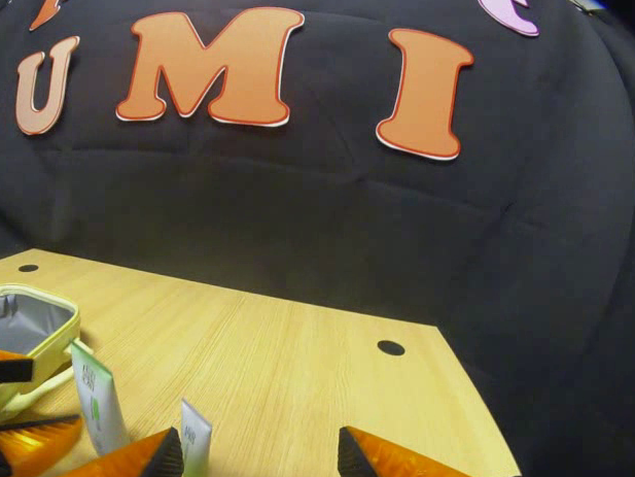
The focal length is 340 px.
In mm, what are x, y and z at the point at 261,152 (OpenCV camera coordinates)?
(-94, -177, 577)

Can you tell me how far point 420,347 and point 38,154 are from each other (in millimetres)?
996

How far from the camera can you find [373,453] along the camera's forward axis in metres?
0.11

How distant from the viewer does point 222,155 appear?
58.2cm

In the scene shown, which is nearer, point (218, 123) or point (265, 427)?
point (265, 427)

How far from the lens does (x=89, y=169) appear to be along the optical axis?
1.964ft

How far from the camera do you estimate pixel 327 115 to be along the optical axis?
55.0cm

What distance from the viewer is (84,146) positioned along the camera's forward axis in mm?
582

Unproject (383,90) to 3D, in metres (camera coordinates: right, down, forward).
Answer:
(0.127, -0.301, 0.531)

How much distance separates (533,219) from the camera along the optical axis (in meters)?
0.57

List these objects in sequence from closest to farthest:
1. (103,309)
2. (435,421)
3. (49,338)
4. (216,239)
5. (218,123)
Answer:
1. (49,338)
2. (435,421)
3. (103,309)
4. (218,123)
5. (216,239)

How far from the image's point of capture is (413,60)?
1.676 ft

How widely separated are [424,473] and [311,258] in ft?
1.81

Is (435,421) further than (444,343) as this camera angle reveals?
No

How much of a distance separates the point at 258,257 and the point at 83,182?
17.77 inches

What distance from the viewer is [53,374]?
10.72 inches

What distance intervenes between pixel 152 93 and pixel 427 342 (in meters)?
0.77

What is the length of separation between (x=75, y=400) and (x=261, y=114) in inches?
22.42

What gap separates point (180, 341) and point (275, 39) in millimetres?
619

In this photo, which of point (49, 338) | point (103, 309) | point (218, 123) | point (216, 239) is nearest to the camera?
point (49, 338)

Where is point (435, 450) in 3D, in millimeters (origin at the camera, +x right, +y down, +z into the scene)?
(155, 268, 297)

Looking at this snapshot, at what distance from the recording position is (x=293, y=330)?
0.54 meters
